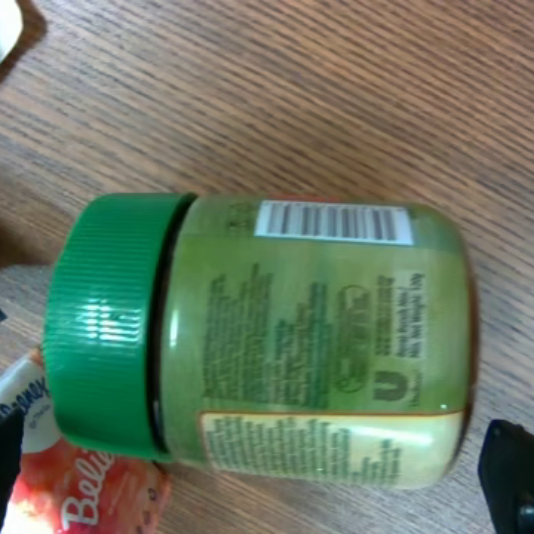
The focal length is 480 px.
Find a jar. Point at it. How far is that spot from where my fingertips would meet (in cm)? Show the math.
Where the fingertips would meet: pixel (247, 442), depth ≈ 9.5 cm
Jar: pixel (258, 340), depth ≈ 8.1 cm
Forward = object depth - fingertip depth = 8.1 - 9.5 = -1.4 cm
Right of the fingertips ≈ 0.2 cm
Down from the fingertips ≈ -2.2 cm
Straight-line distance = √(forward² + right² + down²) = √((-1.4)² + 0.2² + (-2.2)²) = 2.6 cm
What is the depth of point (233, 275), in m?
0.084
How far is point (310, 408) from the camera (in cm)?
8.2
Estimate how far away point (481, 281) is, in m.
0.146
